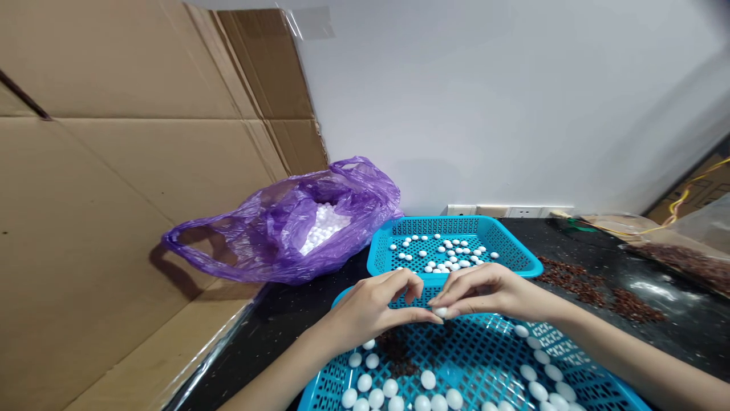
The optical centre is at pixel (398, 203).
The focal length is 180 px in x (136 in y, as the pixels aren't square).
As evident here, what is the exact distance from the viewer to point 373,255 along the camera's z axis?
0.327 meters

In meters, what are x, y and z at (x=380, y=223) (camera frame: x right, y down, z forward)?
(-0.033, 0.047, 0.329)

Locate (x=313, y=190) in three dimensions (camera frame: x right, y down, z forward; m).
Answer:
(-0.220, -0.048, 0.468)

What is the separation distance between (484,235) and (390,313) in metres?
0.335

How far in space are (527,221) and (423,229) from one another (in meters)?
0.343

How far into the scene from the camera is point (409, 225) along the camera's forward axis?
45.4 centimetres

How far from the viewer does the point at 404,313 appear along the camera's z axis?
0.603ft

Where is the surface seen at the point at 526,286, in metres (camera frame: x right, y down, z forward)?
(0.132, 0.113, 0.188)

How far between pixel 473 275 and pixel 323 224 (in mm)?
371

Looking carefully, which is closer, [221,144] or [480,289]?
[480,289]

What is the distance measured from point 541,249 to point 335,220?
0.488m

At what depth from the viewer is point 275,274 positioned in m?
0.277

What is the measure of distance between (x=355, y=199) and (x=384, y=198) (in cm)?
13.5

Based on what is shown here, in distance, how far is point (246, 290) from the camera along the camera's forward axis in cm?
32.3

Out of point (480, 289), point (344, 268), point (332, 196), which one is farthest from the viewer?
point (332, 196)

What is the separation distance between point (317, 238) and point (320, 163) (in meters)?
0.242

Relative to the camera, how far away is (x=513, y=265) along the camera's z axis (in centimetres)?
34.2

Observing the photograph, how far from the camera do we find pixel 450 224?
0.456 meters

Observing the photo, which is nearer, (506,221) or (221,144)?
(221,144)

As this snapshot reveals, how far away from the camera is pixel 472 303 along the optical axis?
7.20 inches

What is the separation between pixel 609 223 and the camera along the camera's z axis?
46.7 centimetres

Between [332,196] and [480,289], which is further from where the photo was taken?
[332,196]

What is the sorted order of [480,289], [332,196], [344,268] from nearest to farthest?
[480,289]
[344,268]
[332,196]
